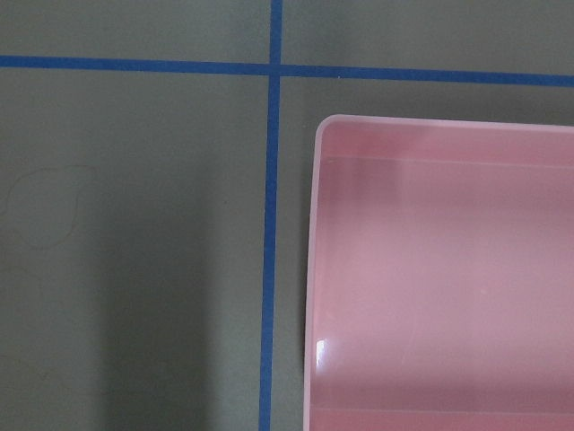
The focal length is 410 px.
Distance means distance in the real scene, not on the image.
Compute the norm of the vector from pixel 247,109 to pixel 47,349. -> I'd say 10.7 in.
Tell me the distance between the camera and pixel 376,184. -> It's about 14.3 in away.
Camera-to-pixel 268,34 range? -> I'd say 14.4 in.
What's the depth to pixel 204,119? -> About 14.3 in.
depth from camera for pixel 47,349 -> Estimated at 14.1 in.
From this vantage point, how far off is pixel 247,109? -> It's 14.3 in away.
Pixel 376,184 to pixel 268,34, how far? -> Roughly 6.4 in in a straight line.
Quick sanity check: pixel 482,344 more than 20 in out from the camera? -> no
